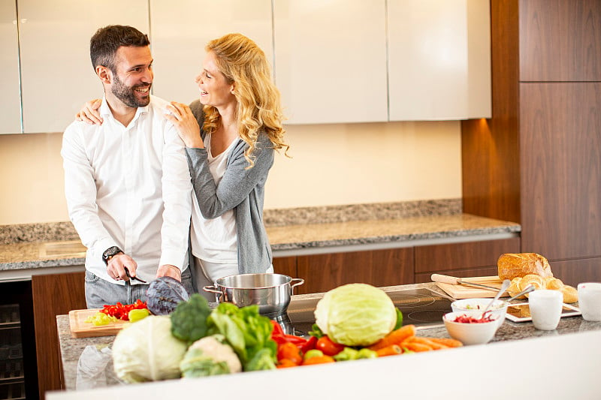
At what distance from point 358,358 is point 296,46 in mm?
2484

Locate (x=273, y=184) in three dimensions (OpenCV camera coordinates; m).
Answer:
(-0.16, -0.09, 3.99)

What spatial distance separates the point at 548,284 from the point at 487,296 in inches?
6.9

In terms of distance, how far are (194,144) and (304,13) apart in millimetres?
1392

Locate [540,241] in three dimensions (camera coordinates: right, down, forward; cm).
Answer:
(133, 23, 379)

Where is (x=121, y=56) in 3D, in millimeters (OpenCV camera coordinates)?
(-639, -511, 2438)

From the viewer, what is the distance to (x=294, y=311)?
201cm

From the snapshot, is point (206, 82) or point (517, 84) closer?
point (206, 82)

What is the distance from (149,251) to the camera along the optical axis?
2568 millimetres

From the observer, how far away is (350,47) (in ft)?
12.0

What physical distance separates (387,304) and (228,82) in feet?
4.49

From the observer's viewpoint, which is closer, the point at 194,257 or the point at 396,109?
the point at 194,257

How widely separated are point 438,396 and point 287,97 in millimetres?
2562

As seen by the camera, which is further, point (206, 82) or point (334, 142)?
point (334, 142)

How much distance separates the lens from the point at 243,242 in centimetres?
254

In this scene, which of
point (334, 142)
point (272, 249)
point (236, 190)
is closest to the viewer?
point (236, 190)

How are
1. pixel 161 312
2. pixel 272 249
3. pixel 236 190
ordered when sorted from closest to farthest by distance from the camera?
pixel 161 312, pixel 236 190, pixel 272 249

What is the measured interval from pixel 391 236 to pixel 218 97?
1.36 m

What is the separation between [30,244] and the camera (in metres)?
3.58

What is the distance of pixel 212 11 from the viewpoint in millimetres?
3461

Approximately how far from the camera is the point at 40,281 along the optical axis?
10.00ft

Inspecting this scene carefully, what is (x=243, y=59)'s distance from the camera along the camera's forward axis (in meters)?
2.54

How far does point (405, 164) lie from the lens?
4.22 m
